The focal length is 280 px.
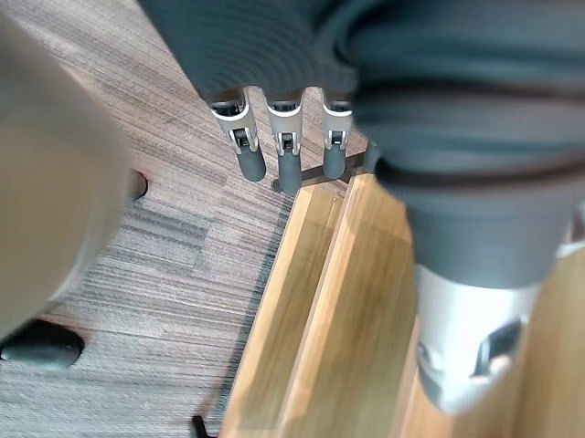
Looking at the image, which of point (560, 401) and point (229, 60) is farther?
point (560, 401)

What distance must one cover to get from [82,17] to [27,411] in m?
0.658

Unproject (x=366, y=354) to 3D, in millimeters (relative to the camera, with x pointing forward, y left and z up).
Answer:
(385, -93, -179)

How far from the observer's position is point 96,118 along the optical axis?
6.27 inches

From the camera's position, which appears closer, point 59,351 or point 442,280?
point 442,280

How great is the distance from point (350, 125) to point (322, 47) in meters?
0.086

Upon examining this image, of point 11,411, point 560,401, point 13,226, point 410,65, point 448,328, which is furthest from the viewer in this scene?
point 11,411

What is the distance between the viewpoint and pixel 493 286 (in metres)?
0.061

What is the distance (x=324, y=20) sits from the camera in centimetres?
5.5

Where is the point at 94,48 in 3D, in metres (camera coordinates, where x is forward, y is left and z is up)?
(0.471, 0.354, 0.307)

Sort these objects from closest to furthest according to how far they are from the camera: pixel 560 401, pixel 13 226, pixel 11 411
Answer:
pixel 13 226
pixel 560 401
pixel 11 411

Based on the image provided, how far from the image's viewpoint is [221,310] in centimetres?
58.9

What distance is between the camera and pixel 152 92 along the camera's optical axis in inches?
20.25

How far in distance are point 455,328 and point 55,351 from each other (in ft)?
1.939

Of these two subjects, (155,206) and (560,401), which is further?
(155,206)

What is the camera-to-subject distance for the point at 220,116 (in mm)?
126

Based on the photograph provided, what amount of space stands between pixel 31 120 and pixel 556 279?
1.694 feet

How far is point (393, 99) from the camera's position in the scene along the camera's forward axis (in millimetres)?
53

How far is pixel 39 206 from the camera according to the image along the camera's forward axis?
0.388 feet

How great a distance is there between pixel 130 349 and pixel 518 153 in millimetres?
625

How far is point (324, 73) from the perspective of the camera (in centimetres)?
7.5

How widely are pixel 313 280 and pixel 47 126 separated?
19.80 inches

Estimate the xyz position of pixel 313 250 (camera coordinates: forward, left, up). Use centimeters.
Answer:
(57.6, -2.7, -5.0)
